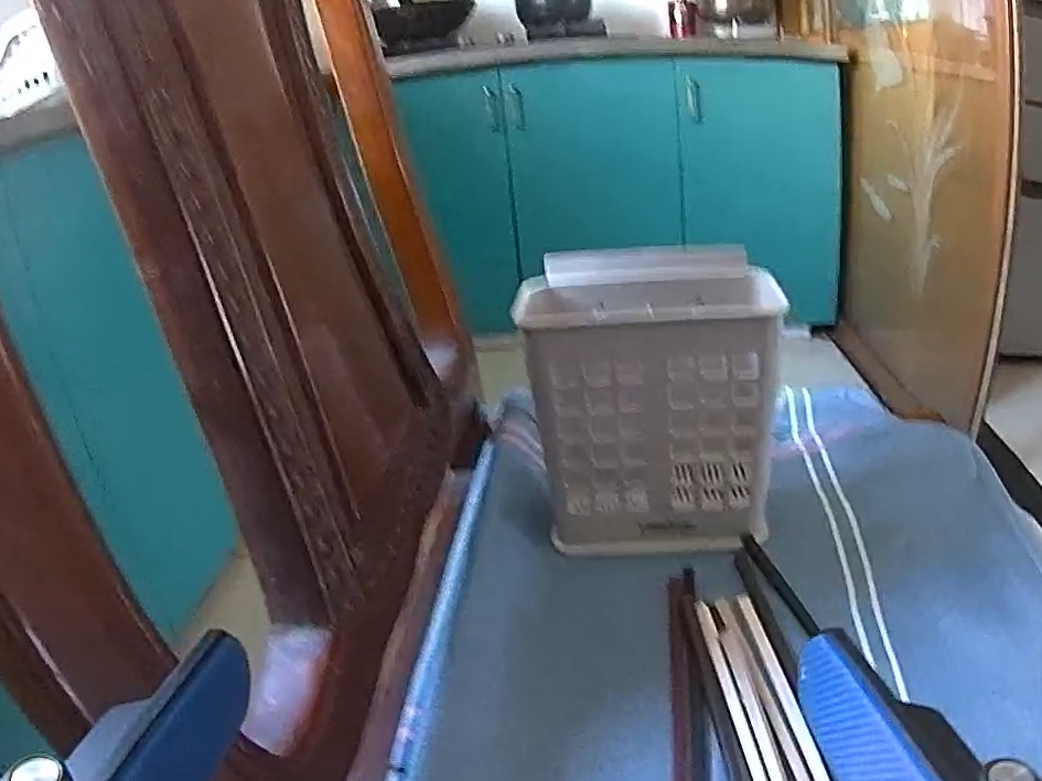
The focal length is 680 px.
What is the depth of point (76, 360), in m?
0.701
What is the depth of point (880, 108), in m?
1.225
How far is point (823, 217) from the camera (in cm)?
152.8
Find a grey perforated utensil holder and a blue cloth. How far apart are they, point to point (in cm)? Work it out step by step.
Grey perforated utensil holder: at (655, 416), depth ≈ 36.1 cm
Blue cloth: at (550, 730), depth ≈ 29.4 cm
Difference in the image plane ≈ 15.9 cm
Depth difference = 36.1 − 29.4 = 6.7 cm
Distance = √(difference in the image plane² + depth difference²) = √(15.9² + 6.7²) = 17.3 cm
